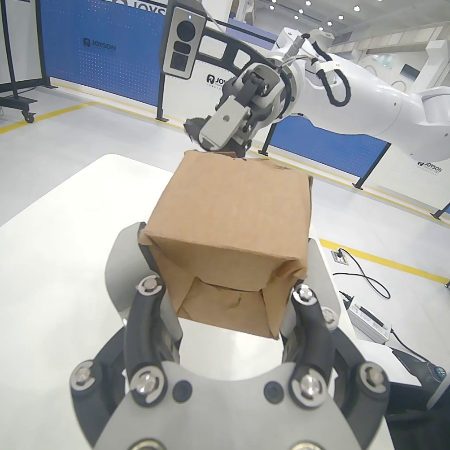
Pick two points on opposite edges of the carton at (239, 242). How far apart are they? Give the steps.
True size ≈ 7.1 cm
Opposite edges: (147, 222), (307, 257)
Apparent size = √((307 - 147)² + (257 - 222)²) = 164 px
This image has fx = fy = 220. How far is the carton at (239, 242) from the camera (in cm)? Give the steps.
Distance from the camera = focal length · true size / apparent size = 220 · 7.1 / 164 = 9.5 cm
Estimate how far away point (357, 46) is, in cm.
456.2
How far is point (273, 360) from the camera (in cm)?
28.9
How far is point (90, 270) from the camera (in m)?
0.30
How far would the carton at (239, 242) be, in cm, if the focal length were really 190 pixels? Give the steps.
Distance from the camera = focal length · true size / apparent size = 190 · 7.1 / 164 = 8.2 cm
